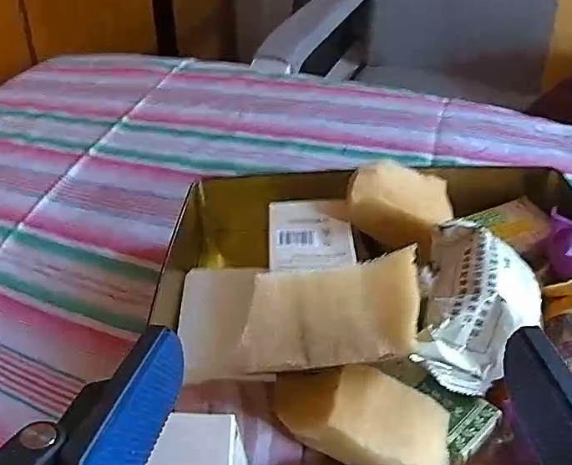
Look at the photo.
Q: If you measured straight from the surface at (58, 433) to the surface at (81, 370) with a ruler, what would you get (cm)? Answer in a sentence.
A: The estimated distance from the surface at (81, 370) to the surface at (58, 433) is 24 centimeters.
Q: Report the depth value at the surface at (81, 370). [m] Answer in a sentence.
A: Measured from the camera, the surface at (81, 370) is 0.30 meters away.
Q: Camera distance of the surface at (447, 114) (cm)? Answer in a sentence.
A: The surface at (447, 114) is at a depth of 50 centimeters.
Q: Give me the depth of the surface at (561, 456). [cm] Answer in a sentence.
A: In camera coordinates, the surface at (561, 456) has a depth of 8 centimeters.
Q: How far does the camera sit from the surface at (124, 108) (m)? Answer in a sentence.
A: Seen from the camera, the surface at (124, 108) lies at a depth of 0.54 meters.
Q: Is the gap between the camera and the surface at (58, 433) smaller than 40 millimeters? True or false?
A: False
